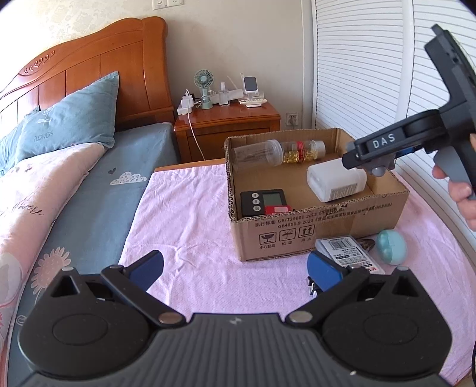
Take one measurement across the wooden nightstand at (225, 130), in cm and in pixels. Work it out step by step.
Physical size ≈ 47.5 cm
Endpoints: (176, 139), (280, 120)
Apparent size = √((280 − 176)² + (139 − 120)²) = 106 px
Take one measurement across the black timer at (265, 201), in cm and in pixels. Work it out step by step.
Physical size ≈ 6.9 cm
Endpoints: (240, 205), (285, 198)
Apparent size = √((285 − 240)² + (205 − 198)²) = 46 px
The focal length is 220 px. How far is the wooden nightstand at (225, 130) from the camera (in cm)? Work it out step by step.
Depth = focal length × physical size / apparent size = 220 × 47.5 / 106 = 98.6 cm
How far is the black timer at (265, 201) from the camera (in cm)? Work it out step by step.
Depth = focal length × physical size / apparent size = 220 × 6.9 / 46 = 33.0 cm
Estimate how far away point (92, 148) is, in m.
0.74
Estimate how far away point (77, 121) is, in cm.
75.9
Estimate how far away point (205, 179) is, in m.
0.44
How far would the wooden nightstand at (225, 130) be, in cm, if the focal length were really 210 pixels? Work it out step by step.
Depth = focal length × physical size / apparent size = 210 × 47.5 / 106 = 94.1 cm
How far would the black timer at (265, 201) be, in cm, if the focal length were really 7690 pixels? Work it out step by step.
Depth = focal length × physical size / apparent size = 7690 × 6.9 / 46 = 1153.5 cm
